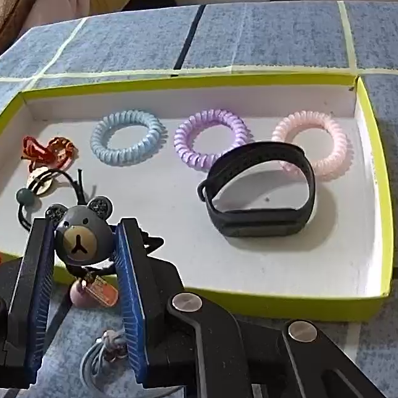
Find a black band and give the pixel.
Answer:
(259, 190)

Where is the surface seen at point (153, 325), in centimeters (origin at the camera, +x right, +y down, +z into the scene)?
(-0.8, 2.7, 7.7)

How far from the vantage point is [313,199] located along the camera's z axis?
7.83 inches

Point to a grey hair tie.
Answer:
[113,375]

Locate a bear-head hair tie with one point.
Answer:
(81, 230)

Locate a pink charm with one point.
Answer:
[83,296]

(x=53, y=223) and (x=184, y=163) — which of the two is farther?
(x=184, y=163)

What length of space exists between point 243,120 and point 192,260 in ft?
0.368

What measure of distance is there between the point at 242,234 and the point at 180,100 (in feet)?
0.383

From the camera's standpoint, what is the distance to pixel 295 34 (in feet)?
1.045

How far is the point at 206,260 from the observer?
20.7cm

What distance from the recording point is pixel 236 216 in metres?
0.200

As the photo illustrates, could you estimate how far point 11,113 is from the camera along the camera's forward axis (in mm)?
286

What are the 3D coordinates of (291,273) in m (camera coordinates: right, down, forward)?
(0.050, 0.040, 0.195)

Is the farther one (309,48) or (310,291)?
(309,48)

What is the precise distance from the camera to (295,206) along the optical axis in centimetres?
21.9

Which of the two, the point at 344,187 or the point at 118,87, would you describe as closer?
the point at 344,187

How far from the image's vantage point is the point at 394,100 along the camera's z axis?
0.833 ft

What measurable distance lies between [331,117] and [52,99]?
0.223 meters

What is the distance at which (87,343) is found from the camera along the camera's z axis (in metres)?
0.187
